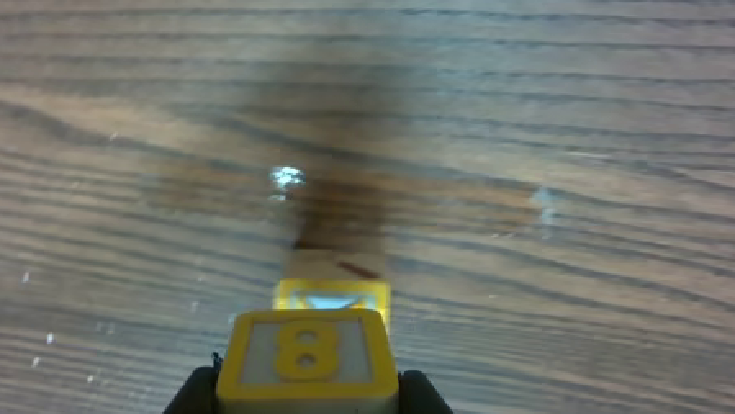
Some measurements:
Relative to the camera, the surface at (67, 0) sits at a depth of 156 millimetres.
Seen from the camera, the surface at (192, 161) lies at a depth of 165 millimetres.
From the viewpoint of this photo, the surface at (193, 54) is 159 millimetres away.
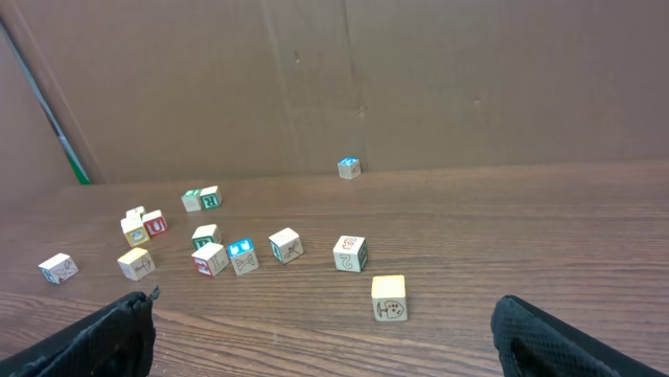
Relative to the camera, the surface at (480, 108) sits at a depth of 542 millimetres.
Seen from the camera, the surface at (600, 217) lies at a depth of 400 millimetres.
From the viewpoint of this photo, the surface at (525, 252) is 370 millimetres away.
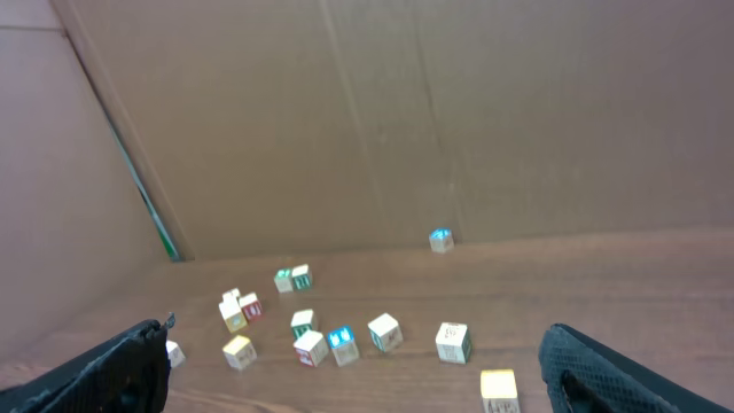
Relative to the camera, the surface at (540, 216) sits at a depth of 604 millimetres.
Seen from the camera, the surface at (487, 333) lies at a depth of 450 millimetres.
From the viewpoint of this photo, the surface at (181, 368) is 559 millimetres away.
